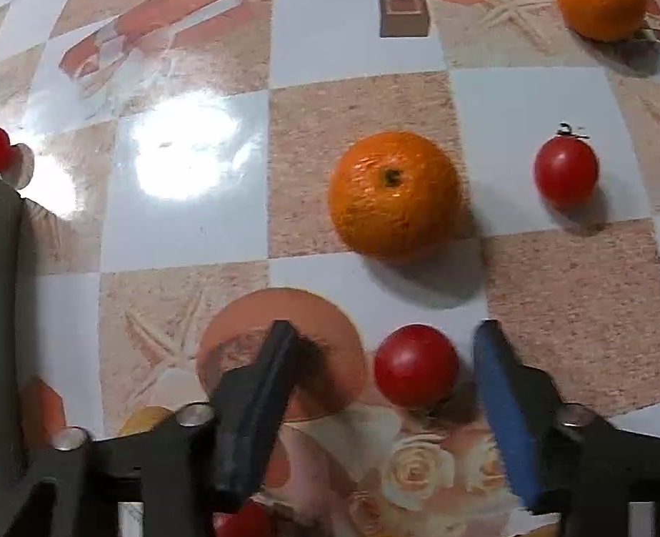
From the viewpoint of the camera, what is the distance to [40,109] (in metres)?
0.169

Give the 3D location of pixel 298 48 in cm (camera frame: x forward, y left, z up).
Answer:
(15.3, 1.4, 8.3)

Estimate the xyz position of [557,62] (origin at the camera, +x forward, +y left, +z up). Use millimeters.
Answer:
(138, -86, 77)

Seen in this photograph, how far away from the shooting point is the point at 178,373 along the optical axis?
135 millimetres

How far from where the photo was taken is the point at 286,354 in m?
0.110

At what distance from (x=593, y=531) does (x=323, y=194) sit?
118 millimetres

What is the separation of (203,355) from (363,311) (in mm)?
53

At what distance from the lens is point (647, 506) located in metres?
0.103

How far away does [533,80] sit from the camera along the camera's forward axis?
138 mm

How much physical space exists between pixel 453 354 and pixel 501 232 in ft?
0.142

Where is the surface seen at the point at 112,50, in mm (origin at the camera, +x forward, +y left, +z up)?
(169, 105, 96)

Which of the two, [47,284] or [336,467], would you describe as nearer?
[336,467]

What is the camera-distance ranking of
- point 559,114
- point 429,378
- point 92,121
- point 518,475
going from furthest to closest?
point 92,121
point 559,114
point 429,378
point 518,475

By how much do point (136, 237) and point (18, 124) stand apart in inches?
4.17

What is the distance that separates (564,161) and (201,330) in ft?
0.404

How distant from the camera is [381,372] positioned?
11.3 centimetres

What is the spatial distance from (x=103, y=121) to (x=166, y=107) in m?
0.031

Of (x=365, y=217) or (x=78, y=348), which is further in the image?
(x=78, y=348)

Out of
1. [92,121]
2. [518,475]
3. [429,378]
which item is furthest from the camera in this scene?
[92,121]

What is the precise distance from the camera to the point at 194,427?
8.0 cm

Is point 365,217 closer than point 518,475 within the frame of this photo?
No

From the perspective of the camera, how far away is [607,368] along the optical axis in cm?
11.5

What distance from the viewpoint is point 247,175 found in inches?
5.71
